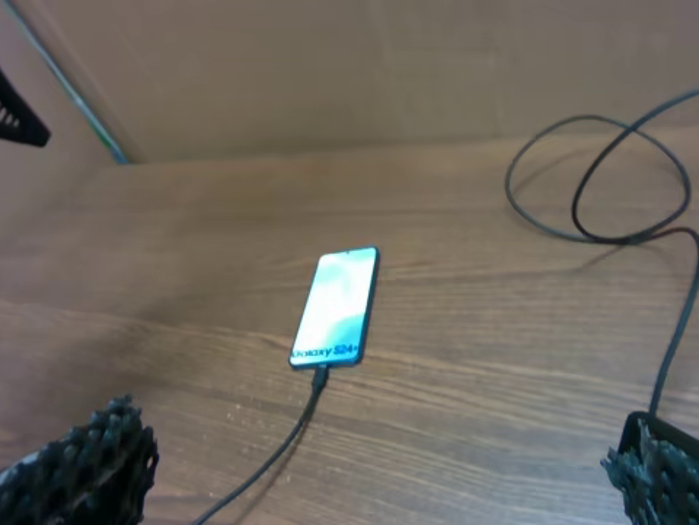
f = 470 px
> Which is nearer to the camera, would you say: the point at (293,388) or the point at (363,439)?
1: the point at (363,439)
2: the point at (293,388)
1: the point at (363,439)
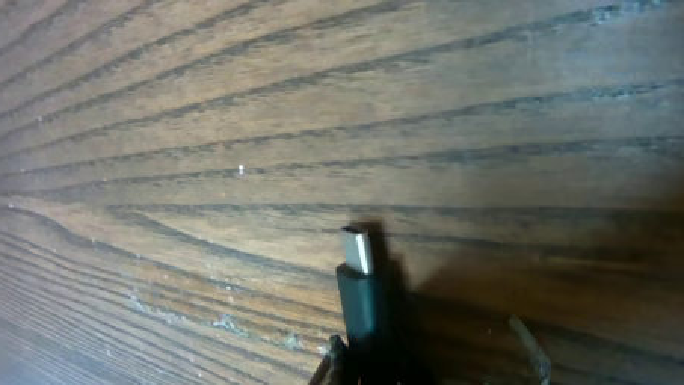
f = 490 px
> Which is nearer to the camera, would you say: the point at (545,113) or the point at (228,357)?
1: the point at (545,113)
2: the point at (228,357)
1: the point at (545,113)
